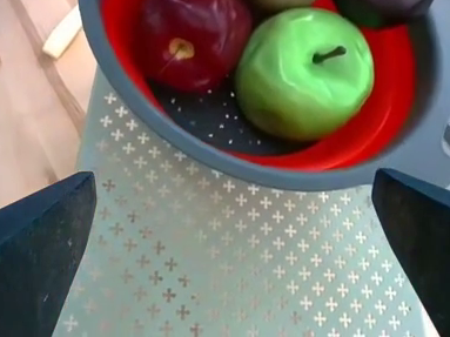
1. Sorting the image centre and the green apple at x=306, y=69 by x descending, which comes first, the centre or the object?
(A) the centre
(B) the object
(B)
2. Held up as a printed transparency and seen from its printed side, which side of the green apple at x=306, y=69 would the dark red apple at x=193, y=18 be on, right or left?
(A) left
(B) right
(A)
